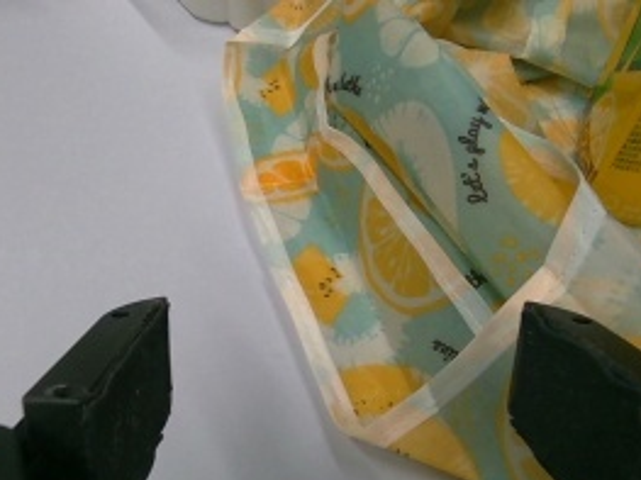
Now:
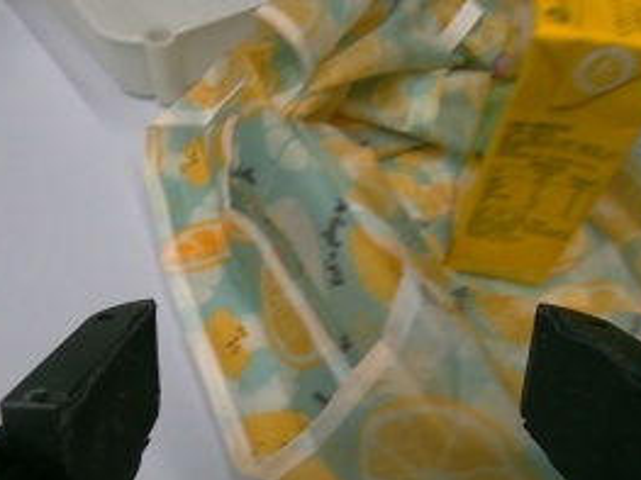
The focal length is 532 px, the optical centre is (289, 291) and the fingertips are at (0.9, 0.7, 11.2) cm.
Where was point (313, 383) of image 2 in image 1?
[430, 331]
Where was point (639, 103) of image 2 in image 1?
out of view
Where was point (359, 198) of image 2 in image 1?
[494, 107]
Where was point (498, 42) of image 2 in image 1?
out of view
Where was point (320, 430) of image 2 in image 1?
[445, 385]
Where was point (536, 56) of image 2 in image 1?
out of view
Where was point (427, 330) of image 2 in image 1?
[615, 250]
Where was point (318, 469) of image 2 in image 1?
[441, 433]
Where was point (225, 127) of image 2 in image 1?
[316, 44]
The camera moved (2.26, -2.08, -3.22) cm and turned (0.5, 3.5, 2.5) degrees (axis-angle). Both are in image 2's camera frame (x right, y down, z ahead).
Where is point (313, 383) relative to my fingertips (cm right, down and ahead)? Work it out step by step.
In image 1: (430, 331)
Lens distortion: small
With the camera's turn undone = (430, 331) rotated by (-0.5, -3.5, -2.5) degrees = (397, 330)
Shift in x = 397 - 313 = 84 px
Pixels from centre = 397 - 289 = 108 px
Depth = (focal length * move right - pixels from centre * move ahead) / shift = (532 * 2.26 - 108 * (-3.22)) / 84 = (1202.32 - (-347.76)) / 84 = 1550.08 / 84 = 18.5 cm
Right of the camera = (x - centre x) * depth / focal length = (313 - 289) * 18.5 / 532 = 0.8 cm
Down from the camera = (y - centre y) * depth / focal length = (383 - 291) * 18.5 / 532 = 3.2 cm
Offset = (right, down, depth) - fingertips = (0.8, 3.2, 18.5) - (0.9, 0.7, 11.2) = (-0.1, 2.5, 7.3) cm
Between the fingers? no
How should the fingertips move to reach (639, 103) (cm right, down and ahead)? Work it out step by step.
In image 1: out of view, so can't triangulate
Depth ~ 15.3 cm
Right of the camera ~ 10.2 cm
Down from the camera ~ -5.5 cm
Offset = (right, down, depth) - fingertips = (10.2, -5.5, 15.3) - (0.9, 0.7, 11.2) = (9.3, -6.2, 4.1) cm
Between the fingers? no
